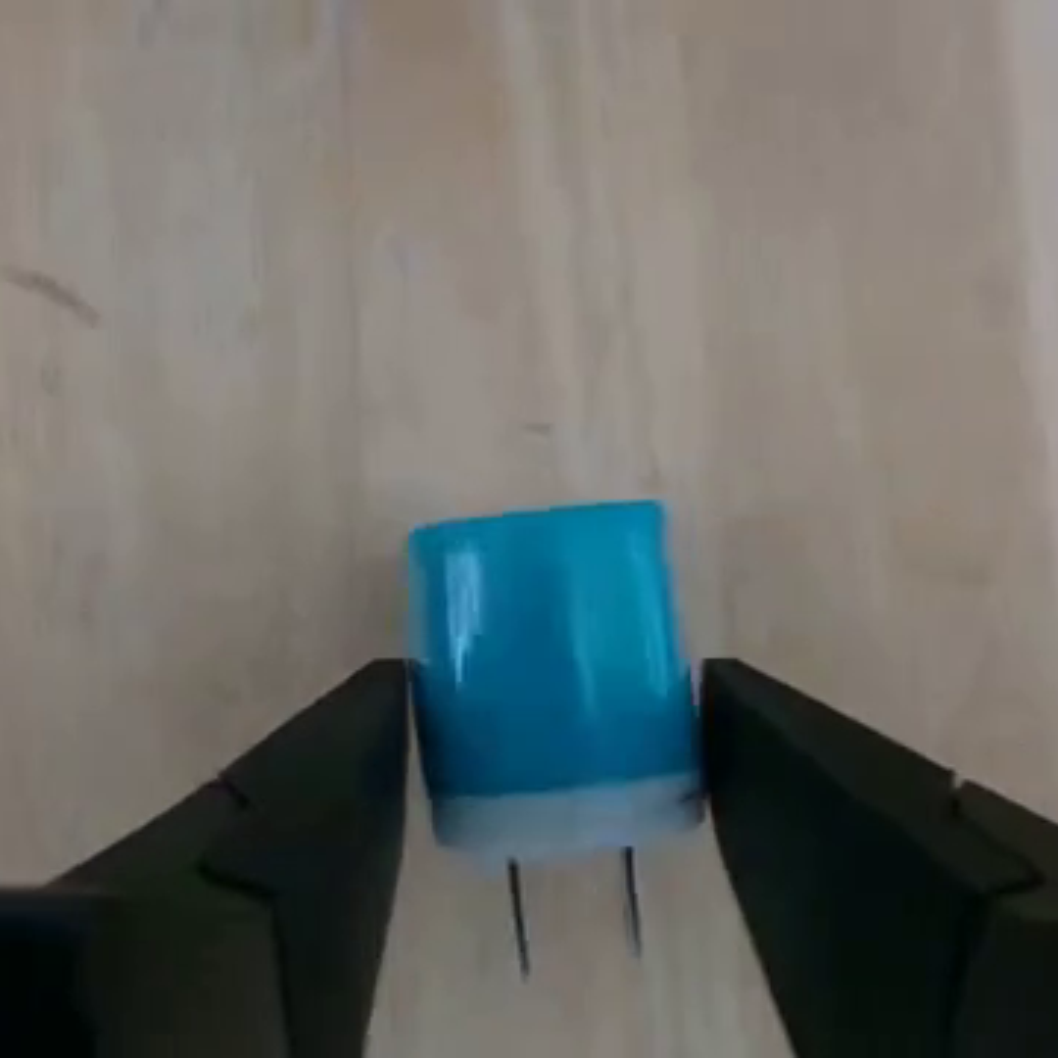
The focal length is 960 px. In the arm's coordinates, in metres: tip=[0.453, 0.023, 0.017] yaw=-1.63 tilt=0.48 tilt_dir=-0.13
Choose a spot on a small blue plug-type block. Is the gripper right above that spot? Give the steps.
Small blue plug-type block: pixel (539, 674)
Going straight down, the gripper lands at: (557, 695)
Offset right in the image: about -0.004 m
Offset up in the image: about 0.003 m
Image right, in the arm's axes = (cos(yaw), sin(yaw)) = (cos(-1.63), sin(-1.63)) = (-0.059, -0.998)
Image up, in the arm's axes = (-sin(yaw), cos(yaw)) = (0.998, -0.059)
Move = offset right * image right + offset up * image up = -0.004 * (-0.059, -0.998) + 0.003 * (0.998, -0.059) = (0.003, 0.004) m
Goal = tip + move = (0.453, 0.023) + (0.003, 0.004) = (0.456, 0.027) m
Length of the move = sqrt(0.003^2 + 0.004^2) = 0.005 m
Lined up (within 0.02 m)? 0.005 < 0.02, so yes
